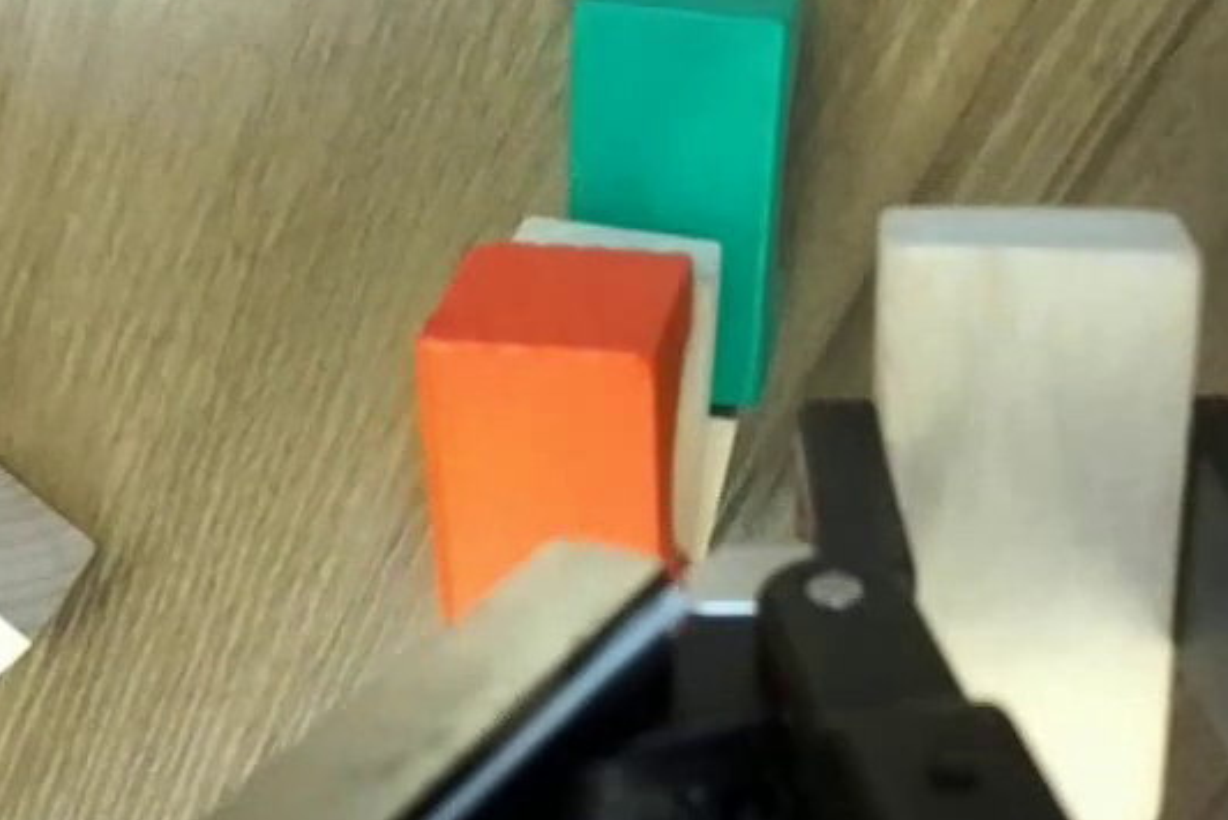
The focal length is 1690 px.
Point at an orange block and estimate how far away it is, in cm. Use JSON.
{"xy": [552, 340], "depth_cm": 20.3}
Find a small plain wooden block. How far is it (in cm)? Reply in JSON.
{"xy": [633, 243], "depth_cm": 23.7}
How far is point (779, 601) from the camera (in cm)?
12.9
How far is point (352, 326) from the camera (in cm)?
28.8
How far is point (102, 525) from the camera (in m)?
0.312
